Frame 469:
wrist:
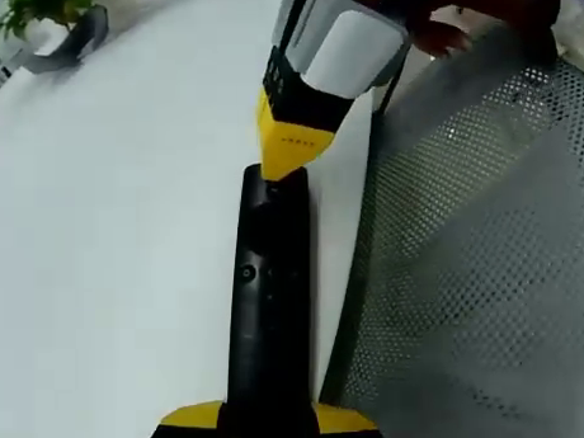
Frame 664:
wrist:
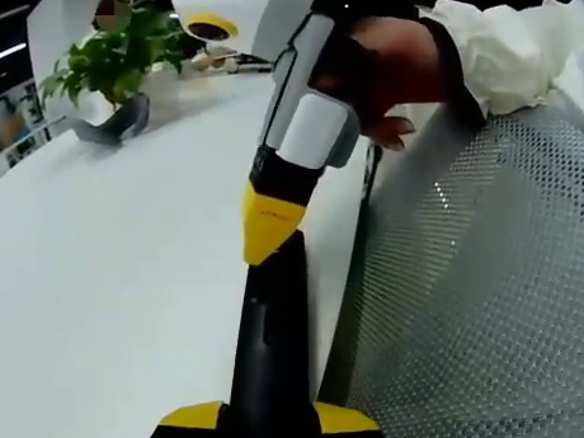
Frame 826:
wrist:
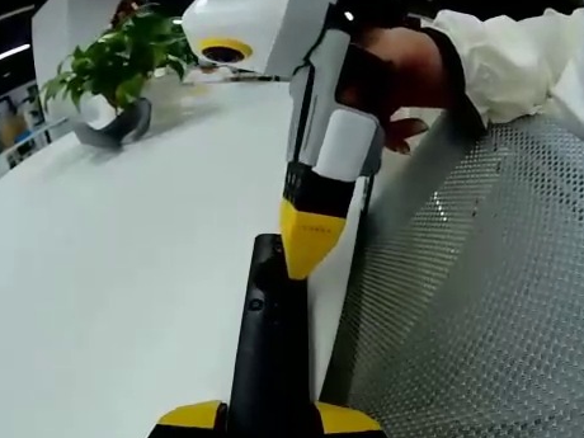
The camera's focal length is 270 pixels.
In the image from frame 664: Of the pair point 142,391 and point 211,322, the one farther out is point 211,322.
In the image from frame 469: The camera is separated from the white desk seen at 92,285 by 13.1 cm.
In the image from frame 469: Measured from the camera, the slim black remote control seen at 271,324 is 10.7 cm away.
